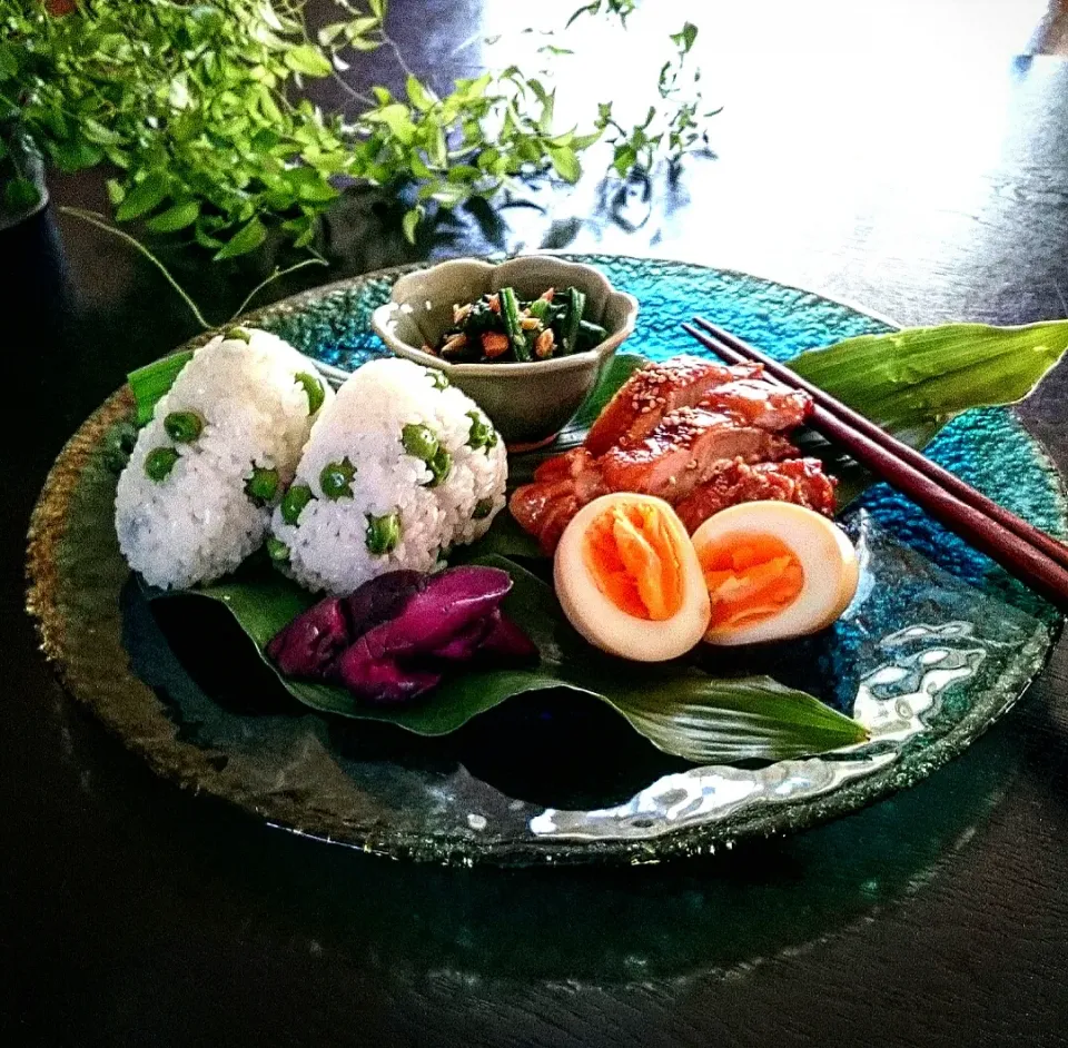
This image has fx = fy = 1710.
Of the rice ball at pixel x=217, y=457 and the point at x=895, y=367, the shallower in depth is the rice ball at pixel x=217, y=457.
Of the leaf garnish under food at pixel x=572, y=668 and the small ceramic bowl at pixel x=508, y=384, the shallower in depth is the leaf garnish under food.
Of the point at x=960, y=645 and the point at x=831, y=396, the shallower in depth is the point at x=960, y=645.
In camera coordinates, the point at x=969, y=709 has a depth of 50 cm.
